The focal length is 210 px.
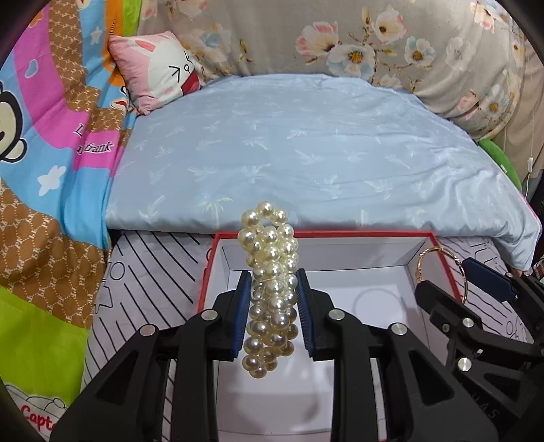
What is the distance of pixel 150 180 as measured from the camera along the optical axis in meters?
0.28

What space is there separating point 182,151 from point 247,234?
301 millimetres

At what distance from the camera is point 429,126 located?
545mm

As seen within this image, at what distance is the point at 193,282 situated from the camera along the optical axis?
0.21 meters

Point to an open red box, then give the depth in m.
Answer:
[374,234], 0.187 m

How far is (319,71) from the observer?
28.96 inches

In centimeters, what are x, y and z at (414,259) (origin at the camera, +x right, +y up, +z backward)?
(17.5, -4.8, -21.1)

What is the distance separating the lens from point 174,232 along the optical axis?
0.25 metres

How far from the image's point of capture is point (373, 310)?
191 millimetres

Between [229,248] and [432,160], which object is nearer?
[229,248]

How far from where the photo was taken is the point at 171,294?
0.20 meters

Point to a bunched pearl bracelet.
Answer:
(270,289)

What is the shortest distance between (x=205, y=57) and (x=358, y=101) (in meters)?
0.66

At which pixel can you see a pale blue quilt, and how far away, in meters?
(306,153), 0.333 meters

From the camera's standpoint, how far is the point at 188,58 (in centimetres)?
60.8

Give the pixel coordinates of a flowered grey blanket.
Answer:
(374,44)

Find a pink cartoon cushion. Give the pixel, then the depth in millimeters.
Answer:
[156,71], 486 millimeters

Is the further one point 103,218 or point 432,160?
point 432,160

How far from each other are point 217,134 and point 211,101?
268 millimetres

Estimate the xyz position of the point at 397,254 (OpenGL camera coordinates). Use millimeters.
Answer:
(145, -39, -209)

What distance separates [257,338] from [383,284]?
0.18 m

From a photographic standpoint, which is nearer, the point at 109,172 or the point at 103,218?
the point at 103,218
